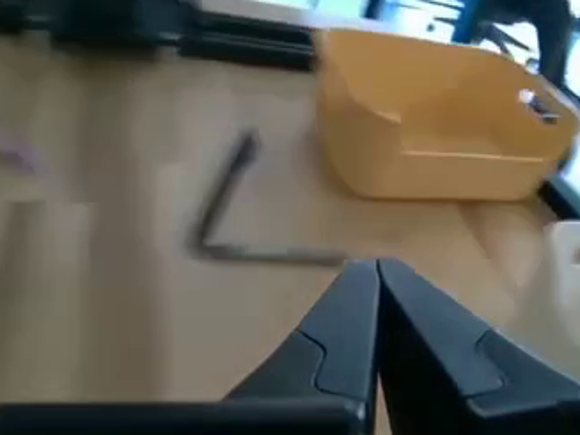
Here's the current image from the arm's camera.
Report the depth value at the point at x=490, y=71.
50.5 cm.
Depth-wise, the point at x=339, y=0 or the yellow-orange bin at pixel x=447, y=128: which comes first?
The yellow-orange bin at pixel x=447, y=128.
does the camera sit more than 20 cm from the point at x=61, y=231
Yes.
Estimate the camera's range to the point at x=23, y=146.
38.2 cm.
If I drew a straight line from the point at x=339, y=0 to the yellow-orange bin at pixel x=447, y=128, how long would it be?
281.1 cm.
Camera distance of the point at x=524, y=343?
31.5 cm.
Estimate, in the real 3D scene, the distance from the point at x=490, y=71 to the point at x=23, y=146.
38.5 cm.
